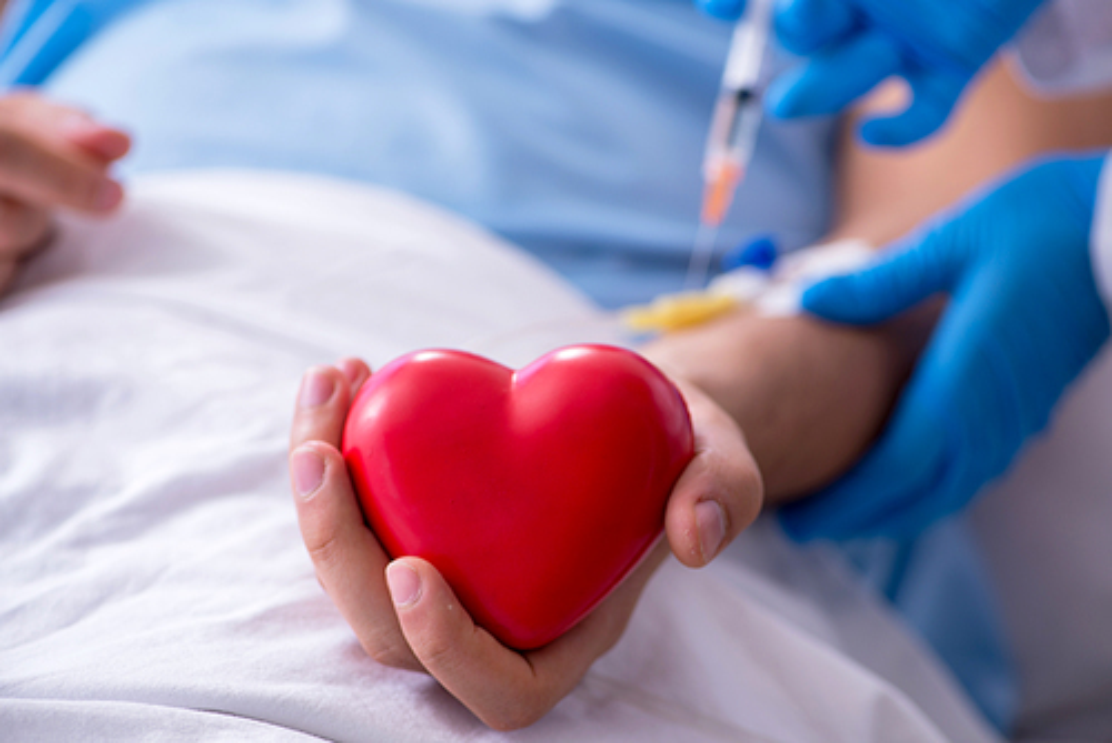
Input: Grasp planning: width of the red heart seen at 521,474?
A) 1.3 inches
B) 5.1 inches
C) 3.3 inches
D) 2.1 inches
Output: C
